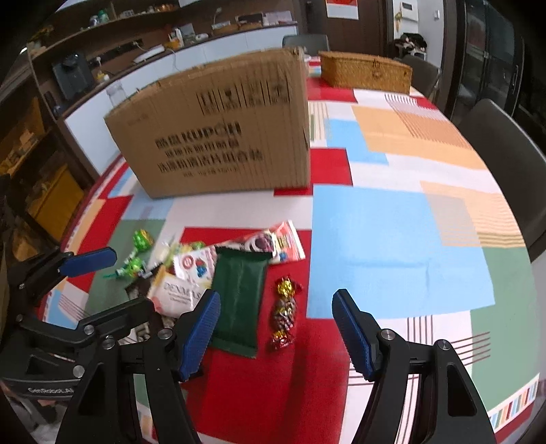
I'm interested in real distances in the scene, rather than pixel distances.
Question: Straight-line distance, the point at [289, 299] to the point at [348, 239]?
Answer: Around 8.7 centimetres.

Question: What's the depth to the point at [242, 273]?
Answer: Around 17.6 centimetres.

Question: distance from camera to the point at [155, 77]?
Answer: Around 93.7 centimetres.

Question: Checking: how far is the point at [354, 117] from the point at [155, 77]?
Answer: Around 140.5 centimetres.

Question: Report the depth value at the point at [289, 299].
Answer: Around 16.1 centimetres.

